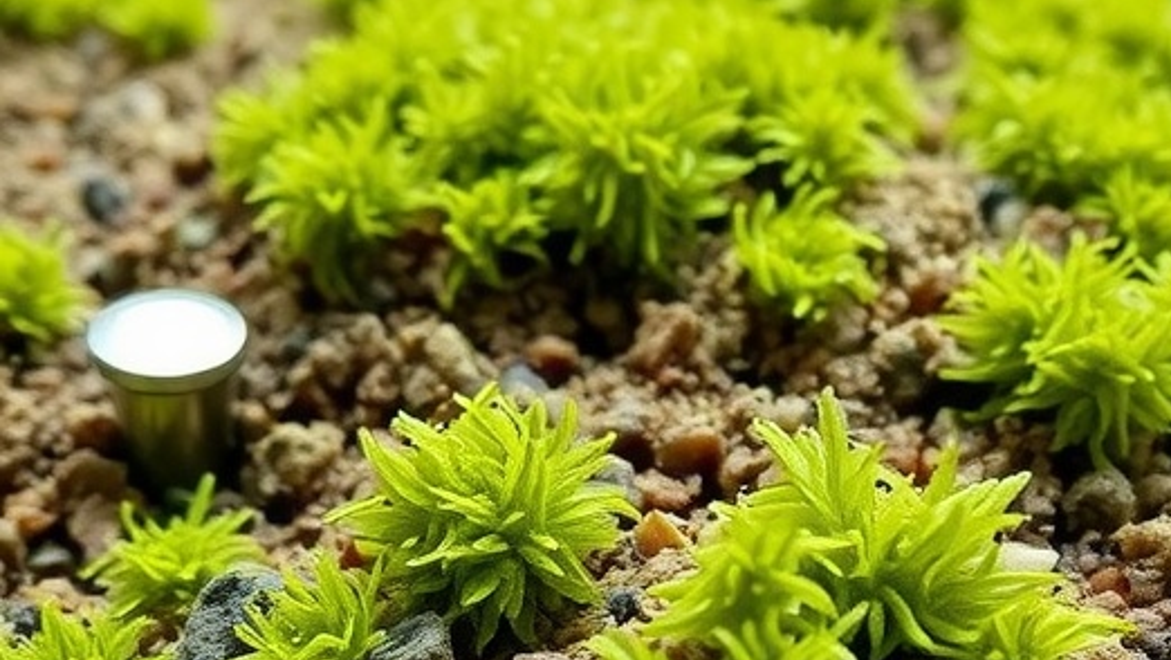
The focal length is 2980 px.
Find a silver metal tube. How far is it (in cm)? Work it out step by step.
Location: (171, 378)
Endpoints: (162, 290), (182, 488)
Apparent span = √((182 - 162)² + (488 - 290)²) = 199 px
True span ≈ 1.2 cm
Depth = focal length · true span / apparent span = 2980 · 1.2 / 199 = 18.0 cm
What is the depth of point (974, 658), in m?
0.152
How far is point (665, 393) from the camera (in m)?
0.177
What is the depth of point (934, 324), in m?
0.177
